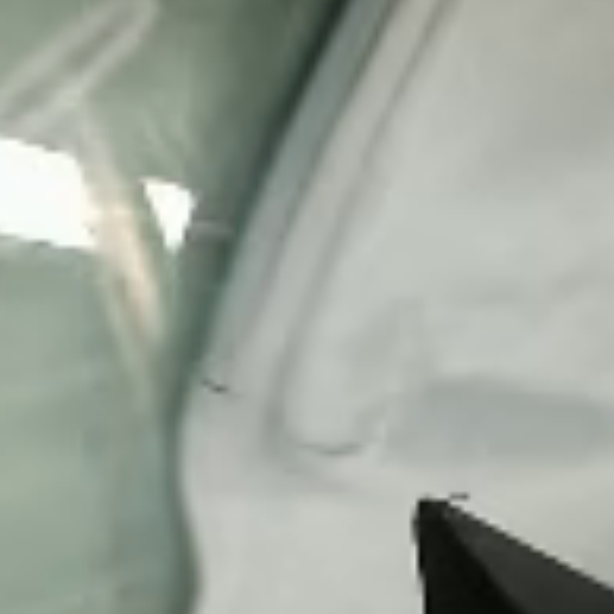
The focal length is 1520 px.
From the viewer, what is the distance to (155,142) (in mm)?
237

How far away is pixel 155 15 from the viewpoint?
0.220 meters

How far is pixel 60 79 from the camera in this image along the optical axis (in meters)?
0.221

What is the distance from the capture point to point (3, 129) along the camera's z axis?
0.222 metres

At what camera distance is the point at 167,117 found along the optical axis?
235 mm

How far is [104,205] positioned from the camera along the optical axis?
9.51 inches

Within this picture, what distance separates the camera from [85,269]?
0.817 ft
